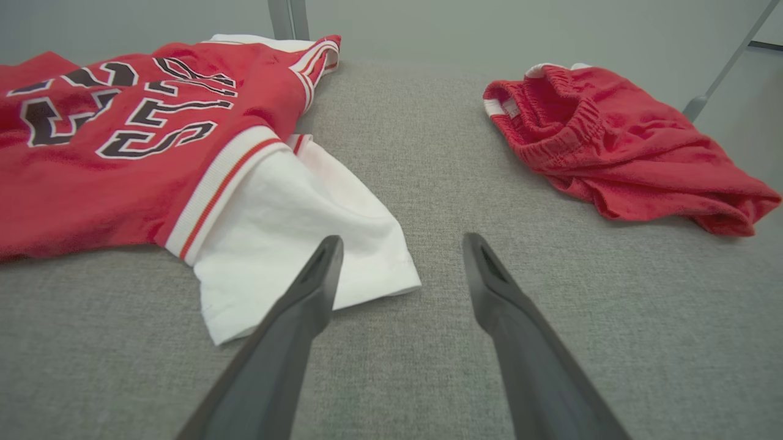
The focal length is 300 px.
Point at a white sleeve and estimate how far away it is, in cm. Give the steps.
Location: (300, 200)
Edge pixels: (196, 257), (384, 205)
Apparent span = sqrt((384 - 196)^2 + (257 - 205)^2) = 195 px
True span: about 9.7 cm
Depth = focal length * true span / apparent span = 300 * 9.7 / 195 = 14.9 cm
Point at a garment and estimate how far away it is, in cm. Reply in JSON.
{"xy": [615, 147], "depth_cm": 18.9}
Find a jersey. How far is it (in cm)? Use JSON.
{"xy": [137, 132], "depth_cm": 20.0}
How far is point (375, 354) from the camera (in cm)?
13.2
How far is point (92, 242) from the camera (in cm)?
14.8
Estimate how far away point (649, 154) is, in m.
0.193
